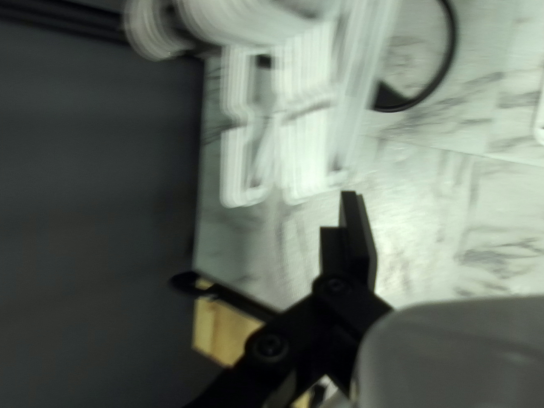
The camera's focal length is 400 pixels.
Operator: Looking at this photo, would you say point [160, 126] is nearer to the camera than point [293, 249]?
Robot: No
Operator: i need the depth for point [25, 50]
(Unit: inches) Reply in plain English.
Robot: About 24.6 inches from the camera.
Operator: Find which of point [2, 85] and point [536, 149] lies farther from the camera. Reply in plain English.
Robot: The farther one is point [2, 85].
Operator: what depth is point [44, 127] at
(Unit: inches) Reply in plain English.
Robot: 26.1 inches, roughly.
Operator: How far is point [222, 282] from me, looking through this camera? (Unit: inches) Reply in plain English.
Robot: Somewhere near 28.7 inches.
